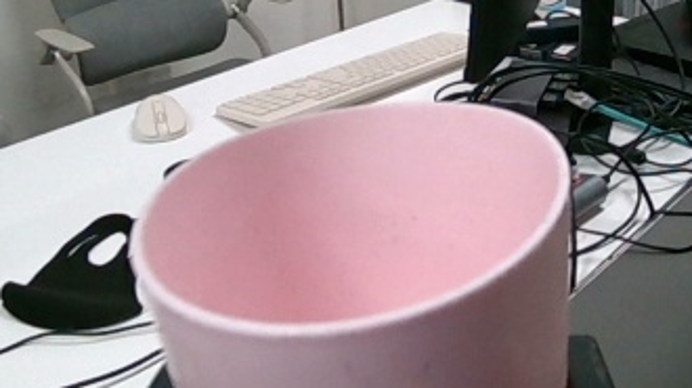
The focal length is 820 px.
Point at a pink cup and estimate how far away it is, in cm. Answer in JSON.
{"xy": [355, 269], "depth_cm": 16.4}
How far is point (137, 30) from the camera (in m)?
1.983
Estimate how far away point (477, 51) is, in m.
0.767
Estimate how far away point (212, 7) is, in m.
2.152
